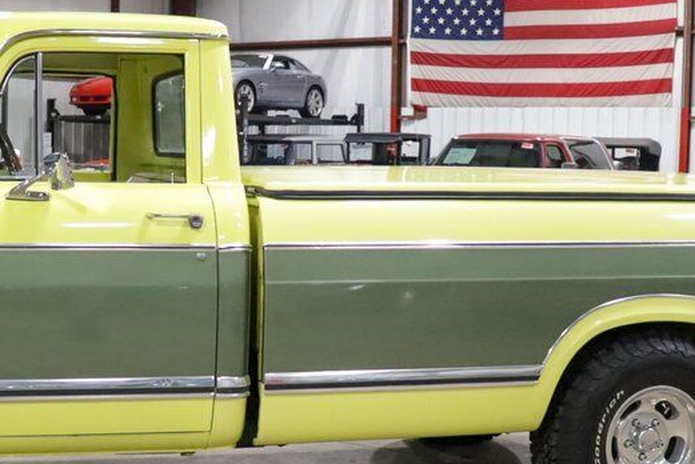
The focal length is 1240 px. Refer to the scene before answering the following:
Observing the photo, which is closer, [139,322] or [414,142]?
[139,322]

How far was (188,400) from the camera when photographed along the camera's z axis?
14.9ft

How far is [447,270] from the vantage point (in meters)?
4.82

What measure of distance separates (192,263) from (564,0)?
21.1 metres

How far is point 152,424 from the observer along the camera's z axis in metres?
4.51

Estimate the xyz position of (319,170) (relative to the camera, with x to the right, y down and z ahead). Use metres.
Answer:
(-0.14, -0.30, 6.04)

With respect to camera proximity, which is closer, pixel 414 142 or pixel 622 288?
pixel 622 288

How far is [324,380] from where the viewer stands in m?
4.69

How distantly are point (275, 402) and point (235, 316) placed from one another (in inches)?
14.7

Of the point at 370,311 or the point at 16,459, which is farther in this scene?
the point at 16,459

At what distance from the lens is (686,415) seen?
5.30 m

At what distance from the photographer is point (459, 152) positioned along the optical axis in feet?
56.9

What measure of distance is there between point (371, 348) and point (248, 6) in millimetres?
23756

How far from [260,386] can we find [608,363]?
4.76 ft

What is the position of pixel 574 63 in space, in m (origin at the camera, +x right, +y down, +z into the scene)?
(4.27, -3.21, 24.53)

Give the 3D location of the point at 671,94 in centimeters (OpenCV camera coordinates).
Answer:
(590, -253, 2389)

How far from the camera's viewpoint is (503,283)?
4.90 m

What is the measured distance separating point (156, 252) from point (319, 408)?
873 mm

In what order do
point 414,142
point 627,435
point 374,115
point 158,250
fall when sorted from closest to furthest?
point 158,250
point 627,435
point 414,142
point 374,115

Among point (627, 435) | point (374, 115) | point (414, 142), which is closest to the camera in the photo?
point (627, 435)

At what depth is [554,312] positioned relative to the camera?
500cm

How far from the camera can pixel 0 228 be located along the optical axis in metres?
4.29

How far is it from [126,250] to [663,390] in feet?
7.50
